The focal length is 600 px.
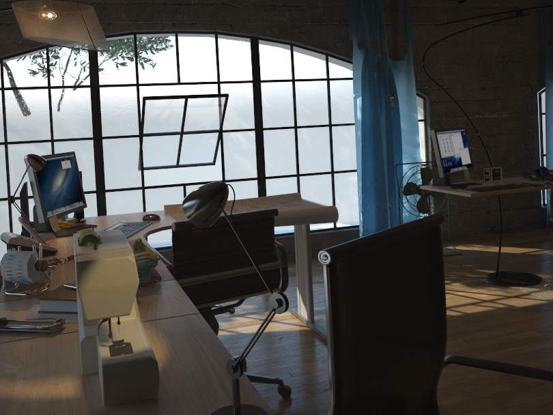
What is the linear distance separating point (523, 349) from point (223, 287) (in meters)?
1.68

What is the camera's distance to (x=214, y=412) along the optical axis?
1097 mm

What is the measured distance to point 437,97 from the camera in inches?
223

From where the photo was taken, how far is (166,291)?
1.87 m

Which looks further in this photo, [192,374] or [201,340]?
[201,340]

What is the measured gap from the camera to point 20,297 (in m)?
1.88

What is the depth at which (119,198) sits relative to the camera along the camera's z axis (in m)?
17.4

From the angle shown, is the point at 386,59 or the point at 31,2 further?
the point at 386,59

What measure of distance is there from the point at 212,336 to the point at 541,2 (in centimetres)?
579

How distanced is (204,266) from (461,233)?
3.99 m

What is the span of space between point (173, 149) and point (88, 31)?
1526 centimetres

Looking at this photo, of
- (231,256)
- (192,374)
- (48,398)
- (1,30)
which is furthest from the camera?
(1,30)

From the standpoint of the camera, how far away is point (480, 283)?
4.43 meters

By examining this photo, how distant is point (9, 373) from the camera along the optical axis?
1.32m

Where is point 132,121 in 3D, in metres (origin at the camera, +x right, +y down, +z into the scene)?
(-4.48, -2.68, 18.51)

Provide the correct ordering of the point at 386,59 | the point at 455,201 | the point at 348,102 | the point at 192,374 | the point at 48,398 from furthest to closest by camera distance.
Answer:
the point at 348,102 → the point at 455,201 → the point at 386,59 → the point at 192,374 → the point at 48,398

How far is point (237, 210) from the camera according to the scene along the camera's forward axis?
136 inches

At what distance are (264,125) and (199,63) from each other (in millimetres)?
3380

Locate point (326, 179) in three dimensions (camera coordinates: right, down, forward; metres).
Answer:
(1.26, -0.70, 15.17)

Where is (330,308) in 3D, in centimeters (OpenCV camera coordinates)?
(9, 18, 108)

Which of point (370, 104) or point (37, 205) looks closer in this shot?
point (37, 205)

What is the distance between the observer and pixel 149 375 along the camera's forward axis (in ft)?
3.78

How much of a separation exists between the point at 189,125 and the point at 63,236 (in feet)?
49.0
